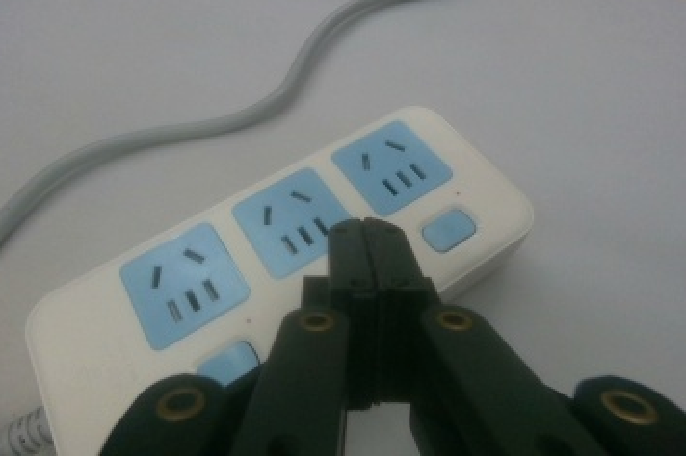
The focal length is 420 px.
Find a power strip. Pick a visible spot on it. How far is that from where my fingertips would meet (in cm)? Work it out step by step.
Where the fingertips would meet: pixel (358, 249), depth: about 11.2 cm
Power strip: pixel (176, 310), depth: about 13.3 cm
Ahead = object depth - fingertip depth = 13.3 - 11.2 = 2.1 cm
Right of the fingertips: about -5.6 cm
Down from the fingertips: about 2.1 cm
Distance = sqrt(ahead^2 + right^2 + down^2) = sqrt(2.1^2 + (-5.6)^2 + 2.1^2) = 6.3 cm
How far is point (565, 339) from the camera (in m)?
0.15
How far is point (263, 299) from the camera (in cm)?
13.3
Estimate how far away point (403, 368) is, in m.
0.08
